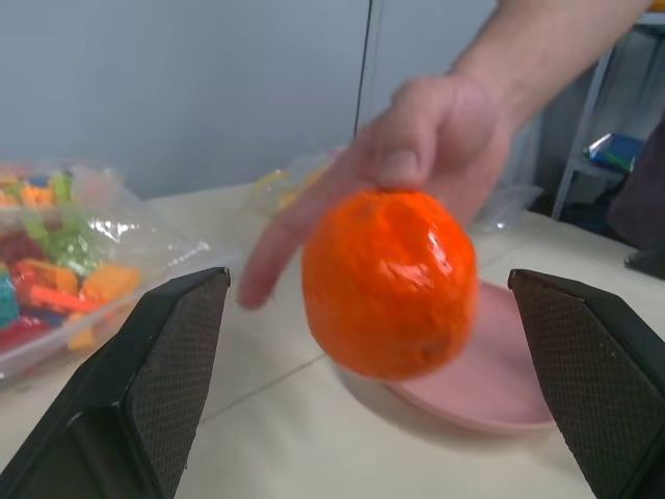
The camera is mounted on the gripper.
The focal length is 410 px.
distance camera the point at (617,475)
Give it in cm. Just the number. 6.5
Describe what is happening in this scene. A person's hand holds a shiny, round orange object between the two dark jaws of a gripper. Behind it, a pink plate sits on a pale table, with a clear plastic bag of colourful items on the left. A plain grey wall or cabinet fills the background, and part of a shelf shows on the right.
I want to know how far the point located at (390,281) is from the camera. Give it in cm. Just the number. 10.0
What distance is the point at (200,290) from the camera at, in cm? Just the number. 8.3
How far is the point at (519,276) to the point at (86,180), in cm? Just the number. 45.4
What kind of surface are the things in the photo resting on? A pale, cream-coloured tabletop
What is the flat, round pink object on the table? A plate
